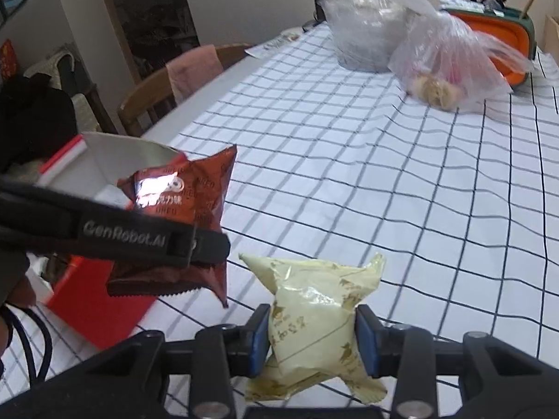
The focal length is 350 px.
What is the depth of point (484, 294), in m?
0.296
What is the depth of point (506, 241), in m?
0.325
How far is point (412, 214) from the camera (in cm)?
37.4
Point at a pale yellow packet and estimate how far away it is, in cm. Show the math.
Position in the image: (318, 295)
Edges: (312, 259), (314, 385)
Apparent size = √((314 − 312)² + (385 − 259)²) = 126 px
Real size ≈ 4.9 cm
Distance = focal length × real size ÷ apparent size = 350 × 4.9 ÷ 126 = 13.6 cm
